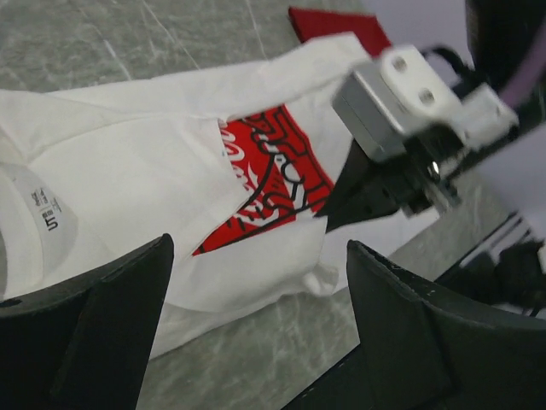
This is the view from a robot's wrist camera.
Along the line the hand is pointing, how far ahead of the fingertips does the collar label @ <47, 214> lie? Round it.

13 centimeters

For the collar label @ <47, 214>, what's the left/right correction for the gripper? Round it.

left: 23 centimeters

